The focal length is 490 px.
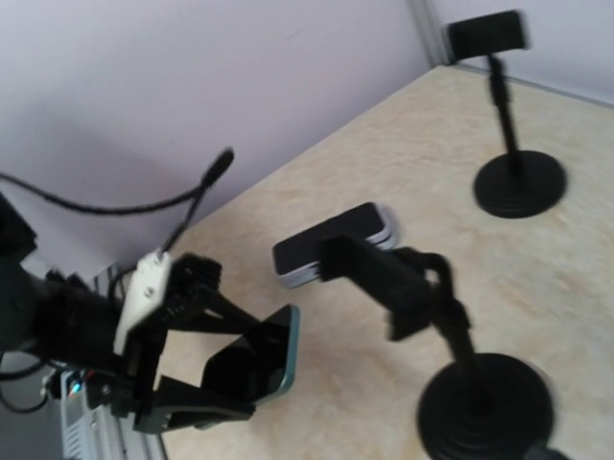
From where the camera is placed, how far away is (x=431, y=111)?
0.778 metres

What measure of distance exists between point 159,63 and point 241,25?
5.81 inches

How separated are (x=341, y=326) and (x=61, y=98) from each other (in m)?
0.538

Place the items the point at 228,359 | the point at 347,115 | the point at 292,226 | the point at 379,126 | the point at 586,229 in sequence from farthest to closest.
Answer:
1. the point at 347,115
2. the point at 379,126
3. the point at 292,226
4. the point at 586,229
5. the point at 228,359

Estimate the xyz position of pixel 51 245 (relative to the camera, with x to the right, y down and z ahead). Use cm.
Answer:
(-42.5, 2.6, 77.4)

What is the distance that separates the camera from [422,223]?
0.586 meters

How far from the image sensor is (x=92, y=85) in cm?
70.3

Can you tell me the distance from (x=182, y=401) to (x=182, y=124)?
1.870 feet

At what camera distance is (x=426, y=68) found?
3.098 ft

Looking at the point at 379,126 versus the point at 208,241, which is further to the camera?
the point at 379,126

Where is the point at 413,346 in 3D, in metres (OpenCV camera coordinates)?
(0.108, 0.112, 0.460)

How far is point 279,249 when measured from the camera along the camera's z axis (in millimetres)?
624

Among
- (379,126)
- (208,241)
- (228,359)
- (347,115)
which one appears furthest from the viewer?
(347,115)

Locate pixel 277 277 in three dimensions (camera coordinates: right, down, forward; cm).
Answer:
(-3.2, 6.0, 62.4)

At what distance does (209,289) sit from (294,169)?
1.810 feet

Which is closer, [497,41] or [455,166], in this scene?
[497,41]

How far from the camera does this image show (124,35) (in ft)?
2.274

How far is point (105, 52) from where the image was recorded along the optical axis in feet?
2.266

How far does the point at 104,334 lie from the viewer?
32.0 cm

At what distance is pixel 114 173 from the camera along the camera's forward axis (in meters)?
0.773

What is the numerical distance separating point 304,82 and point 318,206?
0.269 meters

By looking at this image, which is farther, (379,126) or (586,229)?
(379,126)

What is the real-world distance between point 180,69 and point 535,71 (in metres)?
0.573
